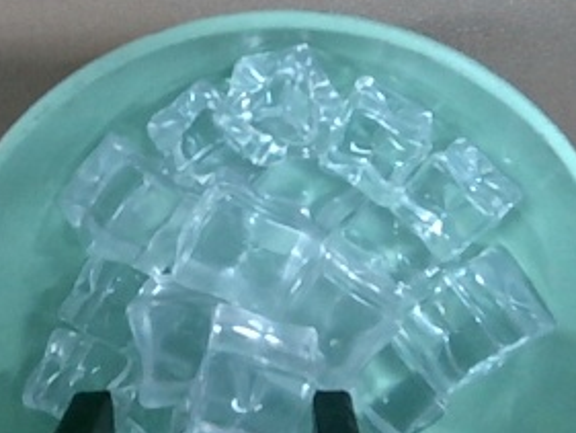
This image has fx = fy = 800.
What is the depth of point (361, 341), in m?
0.17
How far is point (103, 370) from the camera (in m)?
0.17
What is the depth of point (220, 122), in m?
0.17
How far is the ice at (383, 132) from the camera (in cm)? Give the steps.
Real size ≈ 2.1 cm
Endpoints: (353, 183), (403, 99)
Size in pixels = sqrt((403 - 353)^2 + (183 - 99)^2) = 98 px
Distance = focal length * real size / size in pixels = 800 * 2.1 / 98 = 17.1 cm
